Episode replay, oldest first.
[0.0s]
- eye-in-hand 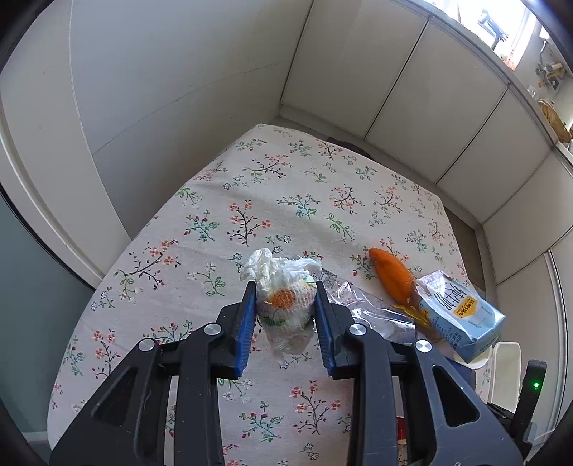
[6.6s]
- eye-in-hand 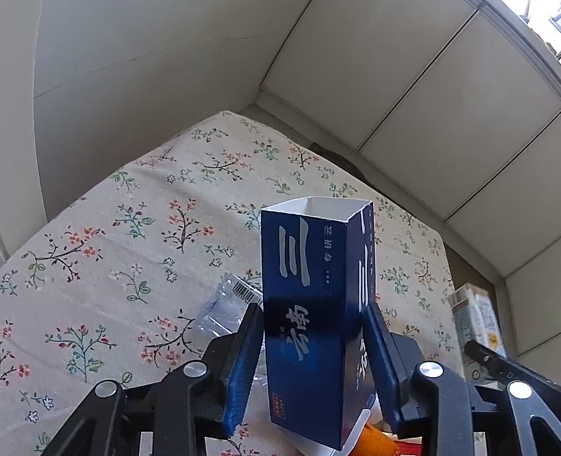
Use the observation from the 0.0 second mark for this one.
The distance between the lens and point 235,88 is 47.8 cm.
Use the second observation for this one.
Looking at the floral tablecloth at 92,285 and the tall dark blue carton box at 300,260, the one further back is the floral tablecloth.
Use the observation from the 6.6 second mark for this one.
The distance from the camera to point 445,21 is 60.8 cm.
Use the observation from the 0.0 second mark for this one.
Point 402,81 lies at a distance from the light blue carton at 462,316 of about 81.7 cm.
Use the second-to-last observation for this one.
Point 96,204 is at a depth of 15.2 cm.
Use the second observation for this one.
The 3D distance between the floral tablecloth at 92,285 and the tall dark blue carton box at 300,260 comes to 19.9 cm.
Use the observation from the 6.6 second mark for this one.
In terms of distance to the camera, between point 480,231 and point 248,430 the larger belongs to point 480,231.
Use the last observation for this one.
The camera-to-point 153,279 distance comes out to 24.2 cm.
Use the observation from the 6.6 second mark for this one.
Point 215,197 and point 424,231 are 35.6 cm apart.
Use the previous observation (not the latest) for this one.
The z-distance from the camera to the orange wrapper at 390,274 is 24.5 cm.
